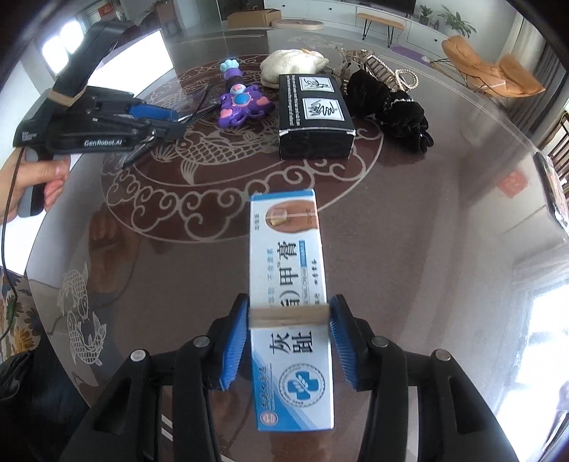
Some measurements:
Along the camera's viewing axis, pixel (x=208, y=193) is 6.5 inches out.
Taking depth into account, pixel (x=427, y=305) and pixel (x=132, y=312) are 8.7 inches apart.
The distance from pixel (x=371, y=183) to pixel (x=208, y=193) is 5.2 inches.
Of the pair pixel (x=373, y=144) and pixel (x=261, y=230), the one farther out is pixel (x=373, y=144).
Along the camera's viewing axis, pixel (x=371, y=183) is 6.4 inches out.
